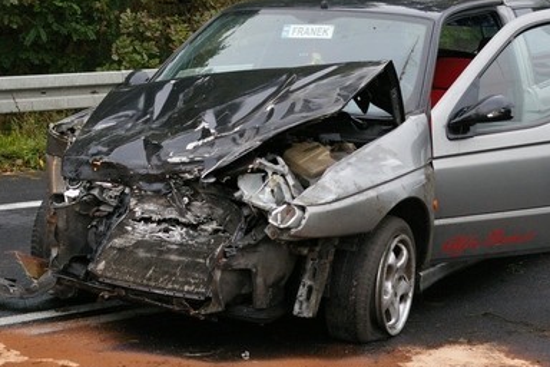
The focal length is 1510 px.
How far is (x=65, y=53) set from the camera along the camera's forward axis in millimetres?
16470

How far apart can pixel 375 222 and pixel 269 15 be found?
1961mm

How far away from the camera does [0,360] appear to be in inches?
268

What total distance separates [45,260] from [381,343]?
73.3 inches

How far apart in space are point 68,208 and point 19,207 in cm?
388

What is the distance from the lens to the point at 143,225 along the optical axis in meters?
7.06

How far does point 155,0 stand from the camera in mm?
16846

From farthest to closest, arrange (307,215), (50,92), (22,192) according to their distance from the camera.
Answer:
1. (50,92)
2. (22,192)
3. (307,215)

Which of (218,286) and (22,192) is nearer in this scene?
(218,286)

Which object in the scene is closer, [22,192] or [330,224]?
[330,224]

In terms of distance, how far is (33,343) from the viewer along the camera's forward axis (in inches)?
282

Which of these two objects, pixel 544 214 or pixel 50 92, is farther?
pixel 50 92

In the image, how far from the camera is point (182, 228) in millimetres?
6984

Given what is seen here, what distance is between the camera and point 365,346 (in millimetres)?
7249

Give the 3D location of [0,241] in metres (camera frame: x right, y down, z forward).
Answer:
(-1.77, 0.38, 9.73)

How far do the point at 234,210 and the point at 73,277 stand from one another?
92 cm

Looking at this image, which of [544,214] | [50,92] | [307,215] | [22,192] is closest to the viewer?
[307,215]

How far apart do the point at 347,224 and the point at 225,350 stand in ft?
2.84

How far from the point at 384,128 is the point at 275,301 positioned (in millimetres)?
1136

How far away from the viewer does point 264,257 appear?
686 centimetres

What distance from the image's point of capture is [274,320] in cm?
712

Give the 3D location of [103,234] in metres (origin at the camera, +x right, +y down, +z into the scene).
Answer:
(-0.82, 0.24, 7.23)

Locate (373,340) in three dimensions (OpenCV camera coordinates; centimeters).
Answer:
(47, 76, 728)
